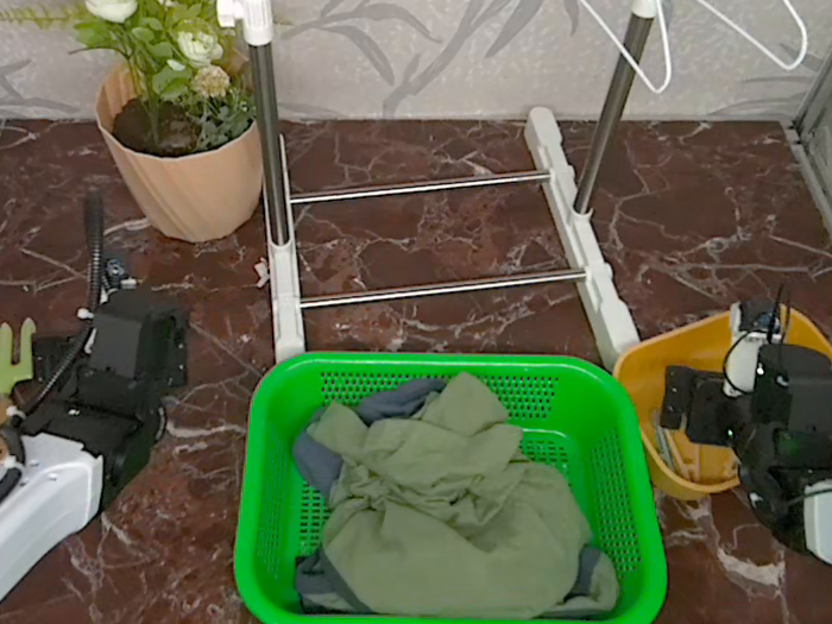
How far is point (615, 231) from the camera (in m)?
1.112
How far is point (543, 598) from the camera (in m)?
0.760
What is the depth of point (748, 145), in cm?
121.1
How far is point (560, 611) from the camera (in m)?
0.753
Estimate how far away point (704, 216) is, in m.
1.130
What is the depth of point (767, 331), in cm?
80.5
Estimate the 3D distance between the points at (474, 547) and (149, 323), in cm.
33.3
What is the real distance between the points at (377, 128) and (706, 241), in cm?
45.9
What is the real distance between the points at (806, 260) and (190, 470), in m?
0.782
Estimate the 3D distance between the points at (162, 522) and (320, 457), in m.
0.173
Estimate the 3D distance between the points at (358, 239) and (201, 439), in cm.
31.5
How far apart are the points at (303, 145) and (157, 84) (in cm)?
27.5
